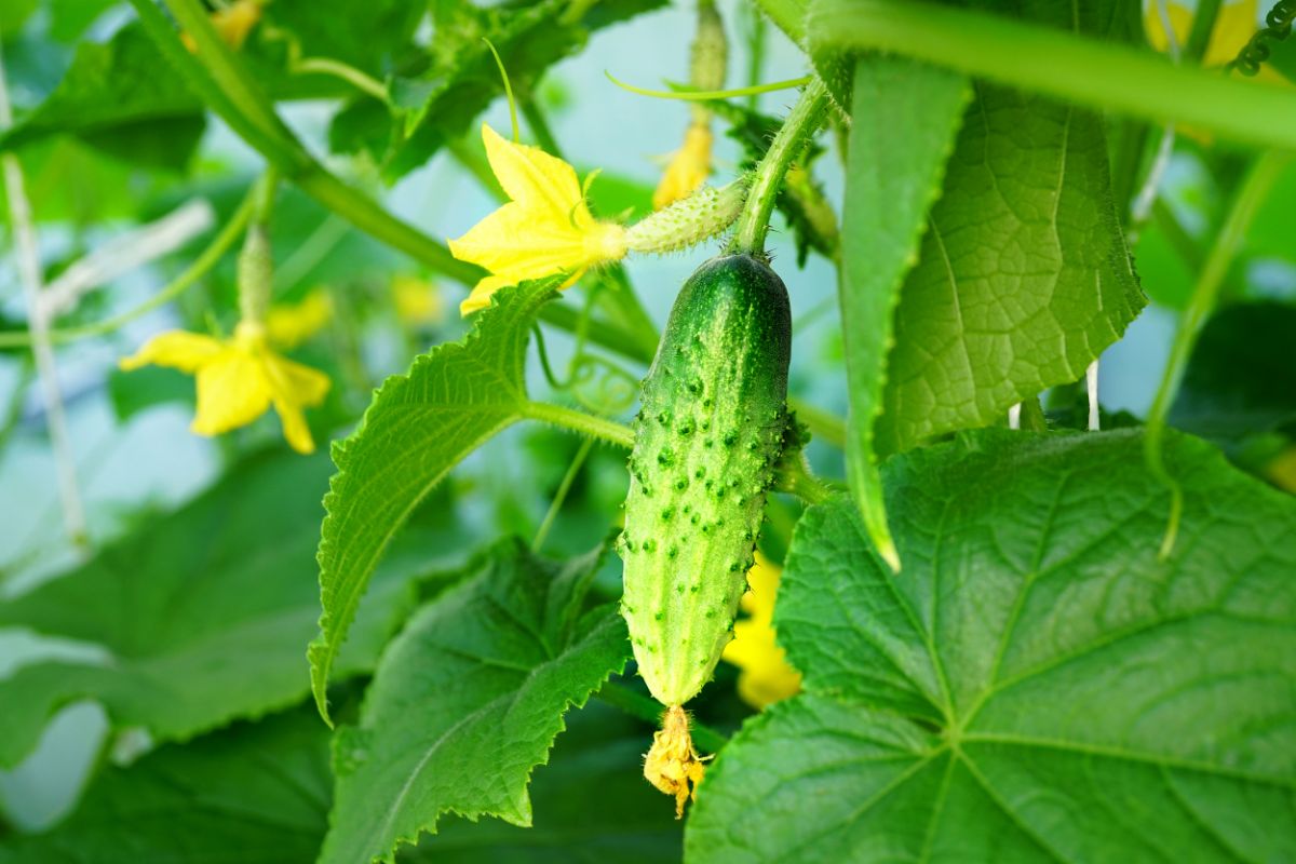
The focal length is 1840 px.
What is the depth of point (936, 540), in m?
0.35
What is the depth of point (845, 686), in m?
0.34
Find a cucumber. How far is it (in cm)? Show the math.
Position in the image: (702, 468)
Edges: (663, 701), (741, 254)
Size in the image = sqrt((741 - 663)^2 + (701 - 254)^2) = 454 px
True size ≈ 8.8 cm
Distance from the camera = focal length * true size / size in the image = 1840 * 8.8 / 454 = 35.7 cm
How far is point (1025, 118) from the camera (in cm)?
34.0
